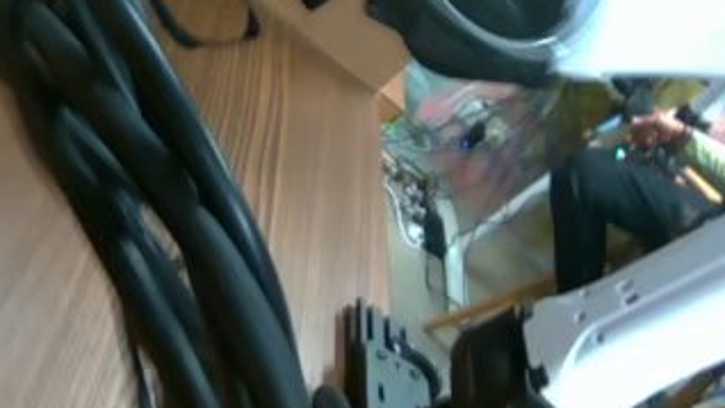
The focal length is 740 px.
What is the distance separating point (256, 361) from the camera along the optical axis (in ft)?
0.253

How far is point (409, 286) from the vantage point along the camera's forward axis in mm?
2349

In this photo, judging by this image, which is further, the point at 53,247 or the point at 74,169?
the point at 53,247

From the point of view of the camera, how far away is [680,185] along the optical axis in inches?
68.87

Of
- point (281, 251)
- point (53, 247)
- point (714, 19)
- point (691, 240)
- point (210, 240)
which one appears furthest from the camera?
point (281, 251)

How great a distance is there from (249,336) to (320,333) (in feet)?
1.685

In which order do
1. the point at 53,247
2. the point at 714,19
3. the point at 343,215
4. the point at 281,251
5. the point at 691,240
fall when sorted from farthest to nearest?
the point at 343,215, the point at 281,251, the point at 53,247, the point at 691,240, the point at 714,19

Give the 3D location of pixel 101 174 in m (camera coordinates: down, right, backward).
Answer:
(-0.003, -0.030, -0.082)

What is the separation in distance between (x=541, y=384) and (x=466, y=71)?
213 millimetres

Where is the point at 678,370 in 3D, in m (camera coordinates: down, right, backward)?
(0.088, 0.167, -0.418)

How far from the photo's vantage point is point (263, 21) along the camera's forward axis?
833 mm

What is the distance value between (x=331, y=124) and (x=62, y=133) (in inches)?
28.74

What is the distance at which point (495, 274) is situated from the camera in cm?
259.9

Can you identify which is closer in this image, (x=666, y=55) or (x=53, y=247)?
(x=666, y=55)

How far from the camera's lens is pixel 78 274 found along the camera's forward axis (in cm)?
44.6

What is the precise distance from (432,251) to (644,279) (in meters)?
2.187

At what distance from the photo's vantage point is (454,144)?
285.6 cm

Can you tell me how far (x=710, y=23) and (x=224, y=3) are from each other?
588 millimetres

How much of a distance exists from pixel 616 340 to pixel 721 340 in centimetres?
5.0

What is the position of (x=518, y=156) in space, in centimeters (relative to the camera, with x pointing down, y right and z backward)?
(-18.1, 57.0, -280.7)

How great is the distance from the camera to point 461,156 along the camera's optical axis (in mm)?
2867

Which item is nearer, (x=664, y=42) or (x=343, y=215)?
(x=664, y=42)

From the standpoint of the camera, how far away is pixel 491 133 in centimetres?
280.2
